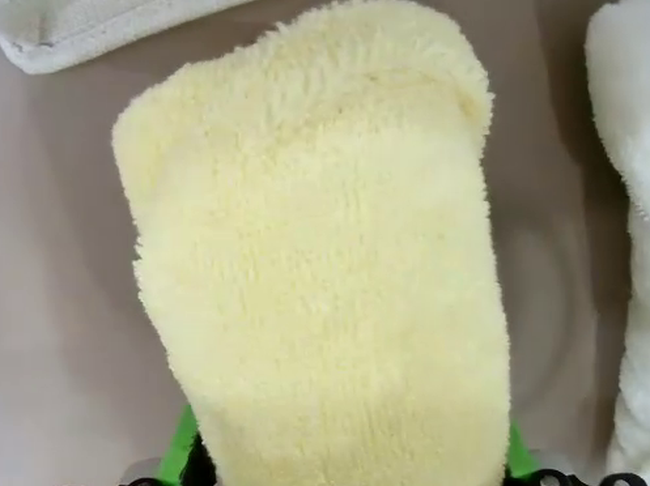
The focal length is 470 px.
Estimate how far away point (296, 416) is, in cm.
8.7
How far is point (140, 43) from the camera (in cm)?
12.1
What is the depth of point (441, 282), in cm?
8.3
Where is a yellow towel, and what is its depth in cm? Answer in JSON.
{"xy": [304, 183], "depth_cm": 7.6}
